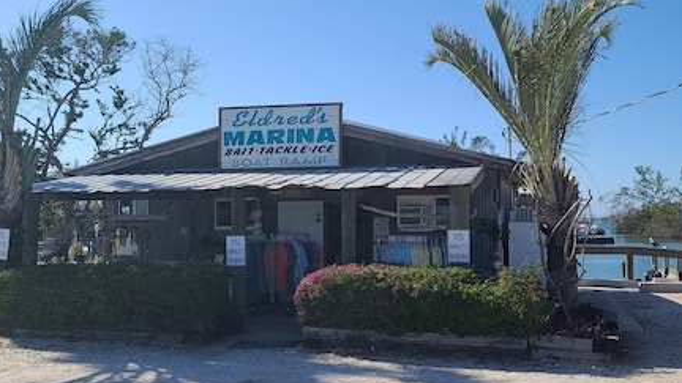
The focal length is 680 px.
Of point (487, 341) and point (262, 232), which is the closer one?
point (487, 341)

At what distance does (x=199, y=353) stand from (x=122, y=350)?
3.96ft

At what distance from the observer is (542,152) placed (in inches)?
371

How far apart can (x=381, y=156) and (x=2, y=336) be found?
6890 millimetres

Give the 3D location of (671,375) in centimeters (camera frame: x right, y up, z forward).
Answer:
(371, -208, 737)

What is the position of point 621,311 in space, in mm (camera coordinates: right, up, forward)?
(5141, -2205, 12087)

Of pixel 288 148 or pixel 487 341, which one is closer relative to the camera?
pixel 487 341

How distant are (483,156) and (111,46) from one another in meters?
14.0

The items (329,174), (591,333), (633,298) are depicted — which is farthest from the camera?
(633,298)

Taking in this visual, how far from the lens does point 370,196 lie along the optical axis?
13245 millimetres

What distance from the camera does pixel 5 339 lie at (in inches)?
424

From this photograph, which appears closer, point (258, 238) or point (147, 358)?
point (147, 358)

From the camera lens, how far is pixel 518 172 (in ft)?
37.4

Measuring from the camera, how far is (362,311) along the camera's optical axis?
902 centimetres

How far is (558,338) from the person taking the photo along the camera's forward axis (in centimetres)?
826

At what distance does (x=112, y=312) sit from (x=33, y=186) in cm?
336

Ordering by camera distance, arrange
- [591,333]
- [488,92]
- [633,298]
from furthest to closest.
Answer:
[633,298]
[488,92]
[591,333]

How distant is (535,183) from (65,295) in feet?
23.4

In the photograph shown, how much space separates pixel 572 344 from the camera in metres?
8.18

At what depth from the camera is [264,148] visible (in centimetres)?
1353

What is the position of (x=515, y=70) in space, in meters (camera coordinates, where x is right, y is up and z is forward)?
(2.47, 1.72, 9.35)

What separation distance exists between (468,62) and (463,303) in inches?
139

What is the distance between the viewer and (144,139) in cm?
2363
